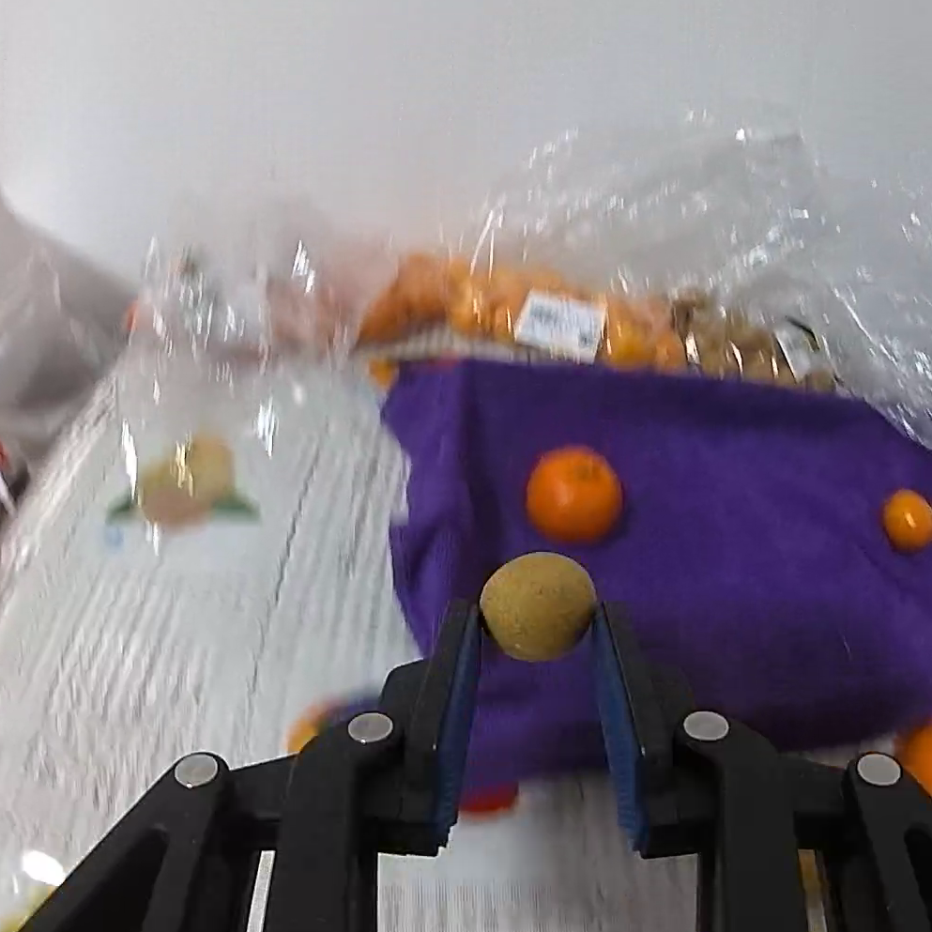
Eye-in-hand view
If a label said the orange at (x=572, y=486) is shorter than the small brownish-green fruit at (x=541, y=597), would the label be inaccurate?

yes

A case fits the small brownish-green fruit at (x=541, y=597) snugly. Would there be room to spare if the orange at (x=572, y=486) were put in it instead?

no

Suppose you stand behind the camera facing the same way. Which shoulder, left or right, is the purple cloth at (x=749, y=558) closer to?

right

